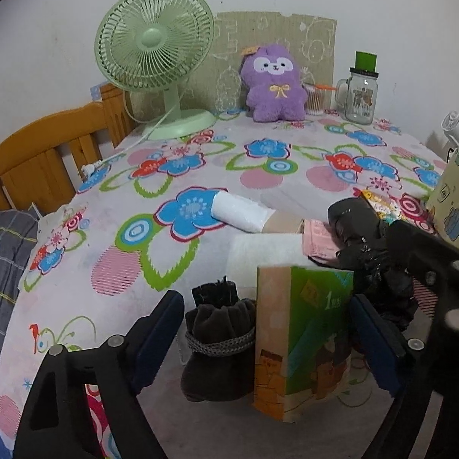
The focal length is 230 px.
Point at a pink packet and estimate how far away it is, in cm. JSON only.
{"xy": [317, 236], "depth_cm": 17.6}
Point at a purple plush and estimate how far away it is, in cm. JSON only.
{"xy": [275, 86], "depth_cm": 43.7}
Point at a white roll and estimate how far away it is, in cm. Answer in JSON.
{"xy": [241, 214], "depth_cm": 22.0}
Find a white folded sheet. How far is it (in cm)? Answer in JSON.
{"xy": [262, 255], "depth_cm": 16.7}
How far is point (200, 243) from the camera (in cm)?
21.1
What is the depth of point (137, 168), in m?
0.33
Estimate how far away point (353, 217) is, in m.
0.16
